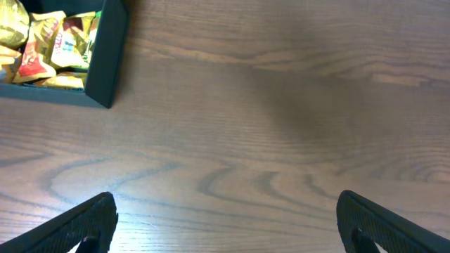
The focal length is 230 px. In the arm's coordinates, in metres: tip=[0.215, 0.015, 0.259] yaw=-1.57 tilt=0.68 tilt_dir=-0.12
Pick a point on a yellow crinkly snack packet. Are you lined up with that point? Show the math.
Yellow crinkly snack packet: at (35, 69)
Spot straight below the gripper: (207, 189)
Offset right in the picture ≈ -0.258 m
Offset up in the picture ≈ 0.171 m
Picture right, in the arm's axes = (cos(yaw), sin(yaw)) = (cos(-1.57), sin(-1.57)) = (0.001, -1.000)
Picture up, in the arm's axes = (-sin(yaw), cos(yaw)) = (1.000, 0.001)
Move = offset right × picture right + offset up × picture up = -0.258 × (0.001, -1.000) + 0.171 × (1.000, 0.001) = (0.171, 0.258) m
New position = tip + move = (0.215, 0.015) + (0.171, 0.258) = (0.386, 0.273) m
Length of the move = √(0.171² + 0.258²) = 0.310 m
Lined up (within 0.02 m)? 0.310 ≥ 0.02, so no
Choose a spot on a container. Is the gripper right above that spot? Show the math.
Container: at (95, 97)
Spot straight below the gripper: (207, 189)
Offset right in the picture ≈ -0.161 m
Offset up in the picture ≈ 0.126 m
Picture right, in the arm's axes = (cos(yaw), sin(yaw)) = (cos(-1.57), sin(-1.57)) = (0.001, -1.000)
Picture up, in the arm's axes = (-sin(yaw), cos(yaw)) = (1.000, 0.001)
Move = offset right × picture right + offset up × picture up = -0.161 × (0.001, -1.000) + 0.126 × (1.000, 0.001) = (0.126, 0.161) m
New position = tip + move = (0.215, 0.015) + (0.126, 0.161) = (0.341, 0.176) m
Length of the move = √(0.126² + 0.161²) = 0.204 m
Lined up (within 0.02 m)? 0.204 ≥ 0.02, so no
